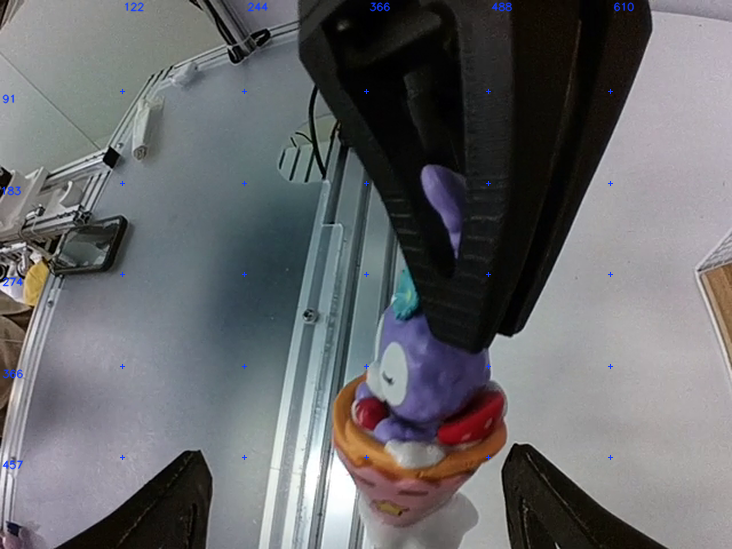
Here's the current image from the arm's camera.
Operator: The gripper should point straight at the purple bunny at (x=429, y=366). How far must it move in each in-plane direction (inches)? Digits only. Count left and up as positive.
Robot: [-0.6, +1.4]
